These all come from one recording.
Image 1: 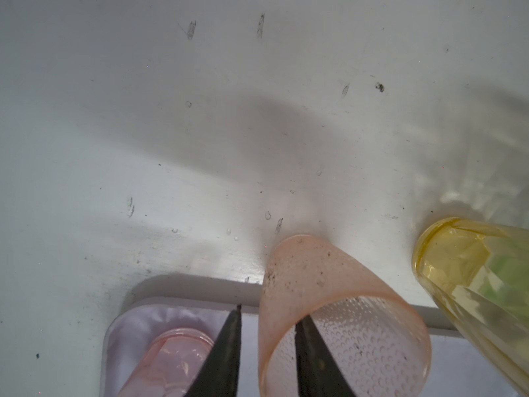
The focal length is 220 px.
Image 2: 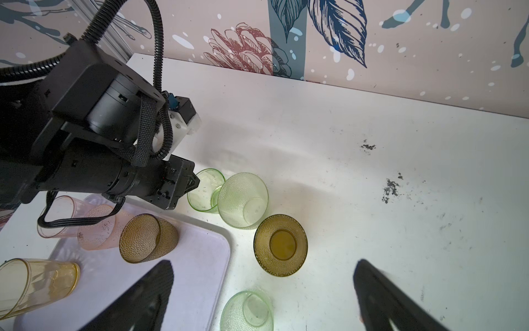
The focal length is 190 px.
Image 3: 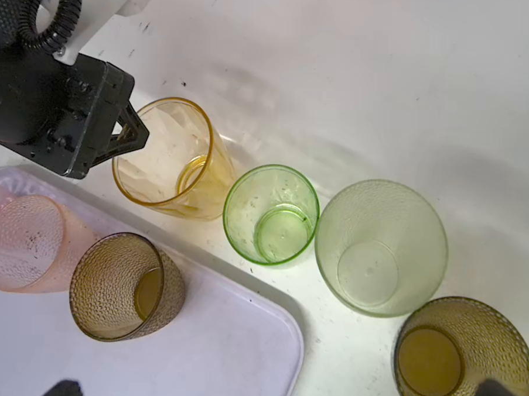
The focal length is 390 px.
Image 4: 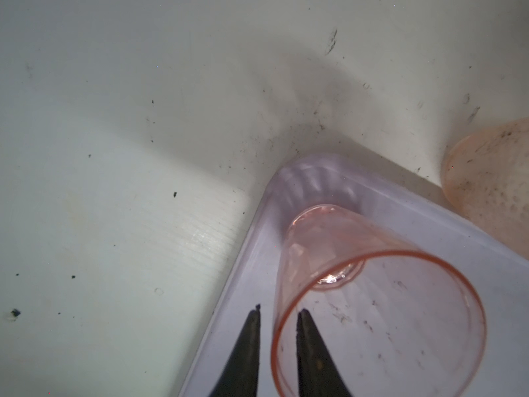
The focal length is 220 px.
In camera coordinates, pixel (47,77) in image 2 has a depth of 141 mm.
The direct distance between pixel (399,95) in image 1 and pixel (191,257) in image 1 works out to 172 mm.
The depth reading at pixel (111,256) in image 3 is 326 mm.
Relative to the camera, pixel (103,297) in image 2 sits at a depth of 358 mm.
